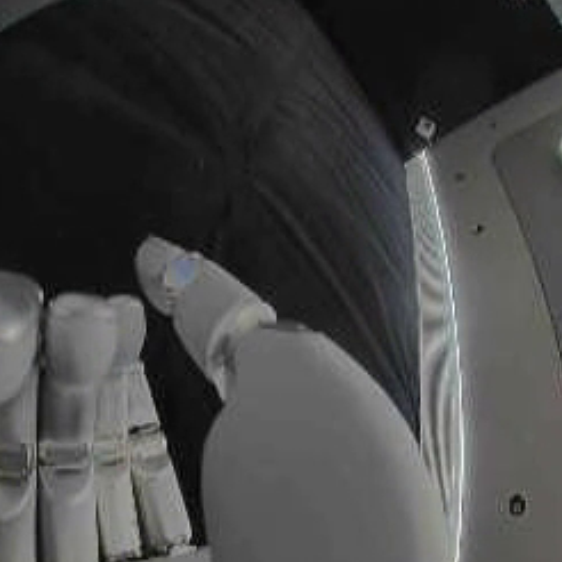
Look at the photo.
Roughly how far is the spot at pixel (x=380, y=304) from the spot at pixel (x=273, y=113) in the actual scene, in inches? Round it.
approx. 31 in
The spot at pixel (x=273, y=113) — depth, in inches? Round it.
approx. 48 in
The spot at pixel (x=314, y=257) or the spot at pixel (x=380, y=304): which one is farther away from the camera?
the spot at pixel (x=380, y=304)
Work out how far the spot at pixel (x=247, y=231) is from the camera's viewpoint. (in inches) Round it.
approx. 34 in
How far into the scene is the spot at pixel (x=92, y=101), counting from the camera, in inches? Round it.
approx. 24 in
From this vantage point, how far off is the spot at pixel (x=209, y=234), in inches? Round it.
approx. 30 in
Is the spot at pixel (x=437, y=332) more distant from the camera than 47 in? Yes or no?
yes
